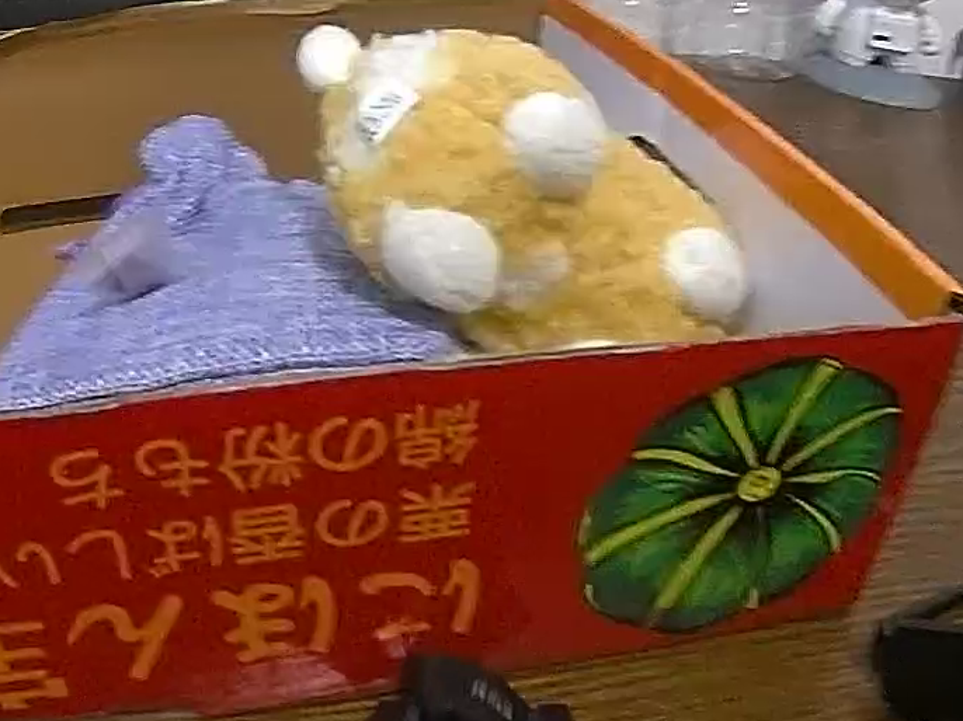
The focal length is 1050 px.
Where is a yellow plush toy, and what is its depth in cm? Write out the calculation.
Pixel: (483, 190)
Opposite edges: (409, 295), (593, 101)
Size in pixels = √((593 - 409)² + (295 - 101)²) = 267 px
Physical size ≈ 5.1 cm
Distance = focal length · physical size / size in pixels = 1050 · 5.1 / 267 = 20.1 cm
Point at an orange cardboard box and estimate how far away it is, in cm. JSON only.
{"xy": [257, 543], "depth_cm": 15.1}
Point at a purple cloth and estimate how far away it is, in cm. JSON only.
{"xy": [250, 278], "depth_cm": 21.8}
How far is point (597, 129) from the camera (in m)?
0.191
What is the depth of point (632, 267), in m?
0.212
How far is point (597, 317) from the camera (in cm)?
21.4
